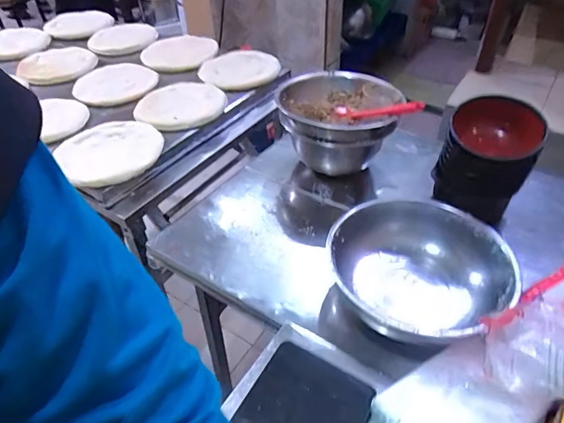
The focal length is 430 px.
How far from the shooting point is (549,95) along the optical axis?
1509 mm

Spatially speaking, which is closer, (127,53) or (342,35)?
(127,53)

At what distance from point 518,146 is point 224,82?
0.665m

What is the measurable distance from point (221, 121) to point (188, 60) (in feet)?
0.947

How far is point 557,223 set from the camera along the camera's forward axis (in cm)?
77.9

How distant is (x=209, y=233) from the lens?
0.752 metres

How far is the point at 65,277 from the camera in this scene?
189mm

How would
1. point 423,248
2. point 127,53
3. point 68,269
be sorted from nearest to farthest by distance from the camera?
point 68,269, point 423,248, point 127,53

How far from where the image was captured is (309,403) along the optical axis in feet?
1.589

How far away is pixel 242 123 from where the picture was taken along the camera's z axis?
3.189 ft

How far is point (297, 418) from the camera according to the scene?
475 mm

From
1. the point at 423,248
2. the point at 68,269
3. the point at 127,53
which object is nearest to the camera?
the point at 68,269

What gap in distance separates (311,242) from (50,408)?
1.849ft

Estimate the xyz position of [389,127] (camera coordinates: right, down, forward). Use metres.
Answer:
(0.183, -0.142, 0.723)

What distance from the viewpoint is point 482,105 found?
71.4 centimetres

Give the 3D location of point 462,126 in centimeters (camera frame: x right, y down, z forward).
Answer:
(32.1, -15.2, 76.2)

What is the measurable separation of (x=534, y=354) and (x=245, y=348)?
0.373 m

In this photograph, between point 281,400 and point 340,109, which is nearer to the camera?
point 281,400

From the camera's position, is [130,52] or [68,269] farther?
[130,52]

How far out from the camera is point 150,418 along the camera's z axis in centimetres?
21.1

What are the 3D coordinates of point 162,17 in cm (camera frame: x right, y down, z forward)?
(-58.4, -94.8, 209.1)

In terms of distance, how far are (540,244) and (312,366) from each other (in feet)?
1.658
